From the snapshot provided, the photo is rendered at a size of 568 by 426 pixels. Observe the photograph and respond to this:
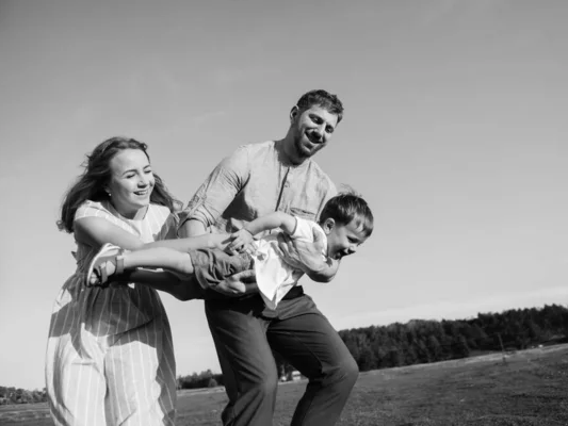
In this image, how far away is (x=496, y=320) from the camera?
7438 centimetres

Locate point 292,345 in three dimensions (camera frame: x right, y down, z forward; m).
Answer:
(0.06, 0.89, 3.39)

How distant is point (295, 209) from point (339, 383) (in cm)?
126

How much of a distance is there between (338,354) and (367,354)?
222ft

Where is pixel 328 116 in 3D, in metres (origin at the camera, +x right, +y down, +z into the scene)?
(0.33, -0.70, 3.68)

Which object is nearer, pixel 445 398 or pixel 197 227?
pixel 197 227

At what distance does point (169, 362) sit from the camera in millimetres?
3446

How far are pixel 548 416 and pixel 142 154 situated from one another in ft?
20.7

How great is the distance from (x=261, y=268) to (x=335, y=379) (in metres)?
0.91

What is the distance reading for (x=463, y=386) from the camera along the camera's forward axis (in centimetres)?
1439

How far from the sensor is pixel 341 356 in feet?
10.9

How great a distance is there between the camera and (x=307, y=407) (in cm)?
327

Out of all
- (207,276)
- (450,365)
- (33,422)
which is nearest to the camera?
(207,276)

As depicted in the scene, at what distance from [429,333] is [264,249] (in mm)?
74500

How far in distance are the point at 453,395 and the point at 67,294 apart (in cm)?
1080

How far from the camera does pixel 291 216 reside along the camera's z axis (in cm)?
320

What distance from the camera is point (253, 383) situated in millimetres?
2896

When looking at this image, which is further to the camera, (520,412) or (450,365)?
(450,365)

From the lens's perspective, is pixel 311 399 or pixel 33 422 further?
pixel 33 422

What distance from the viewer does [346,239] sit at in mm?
3413

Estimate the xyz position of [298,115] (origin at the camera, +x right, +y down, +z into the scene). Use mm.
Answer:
(112, -732, 3786)

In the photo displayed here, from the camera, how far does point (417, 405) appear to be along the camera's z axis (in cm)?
1093

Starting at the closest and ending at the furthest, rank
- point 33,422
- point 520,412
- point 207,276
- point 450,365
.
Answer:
1. point 207,276
2. point 520,412
3. point 33,422
4. point 450,365
